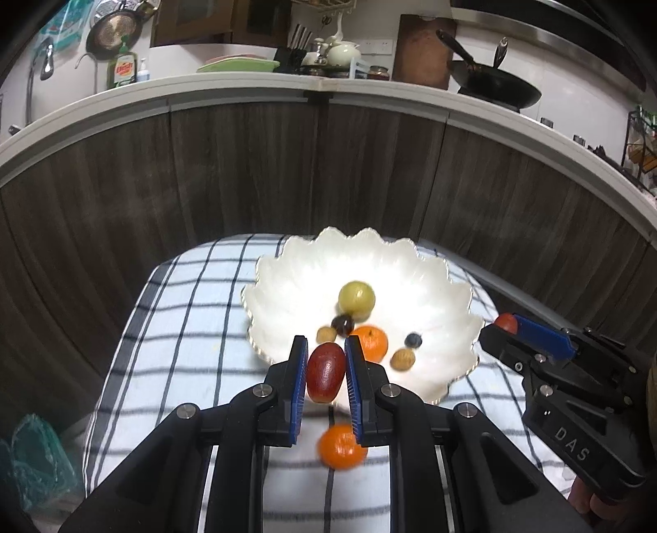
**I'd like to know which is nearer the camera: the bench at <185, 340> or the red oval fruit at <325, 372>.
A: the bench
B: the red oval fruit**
B: the red oval fruit

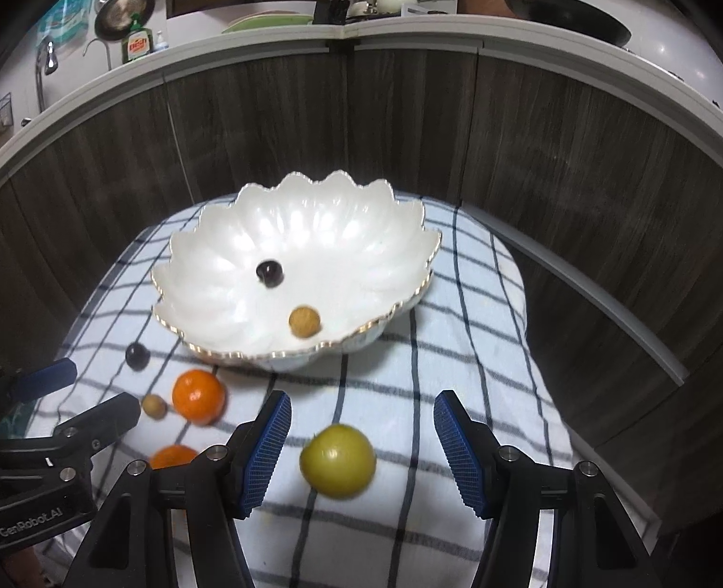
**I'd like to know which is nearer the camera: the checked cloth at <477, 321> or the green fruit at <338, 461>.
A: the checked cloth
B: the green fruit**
B: the green fruit

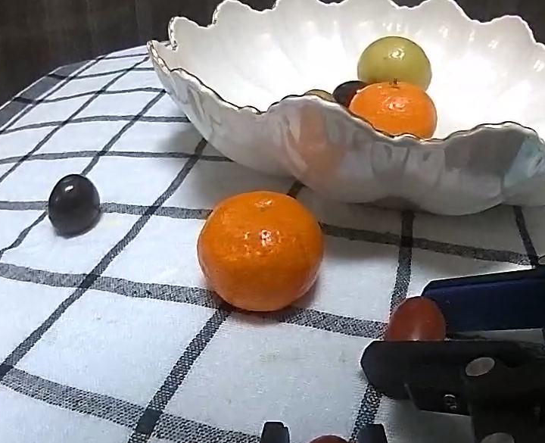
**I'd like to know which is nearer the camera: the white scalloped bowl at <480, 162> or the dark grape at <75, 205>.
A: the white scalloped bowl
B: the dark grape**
A: the white scalloped bowl

